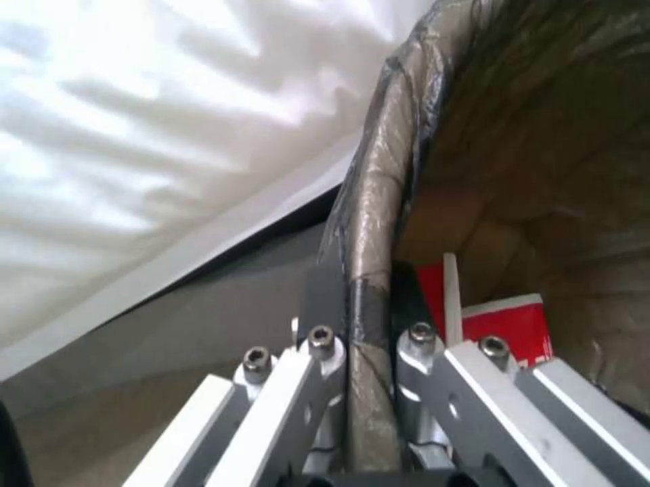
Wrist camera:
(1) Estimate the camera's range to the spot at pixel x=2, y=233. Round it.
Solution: 0.28 m
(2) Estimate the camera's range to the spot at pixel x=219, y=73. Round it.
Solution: 0.28 m
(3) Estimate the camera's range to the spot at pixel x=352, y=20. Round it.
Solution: 0.28 m
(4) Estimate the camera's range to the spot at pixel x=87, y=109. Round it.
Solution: 0.27 m
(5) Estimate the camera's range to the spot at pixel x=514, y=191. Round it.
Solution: 0.21 m
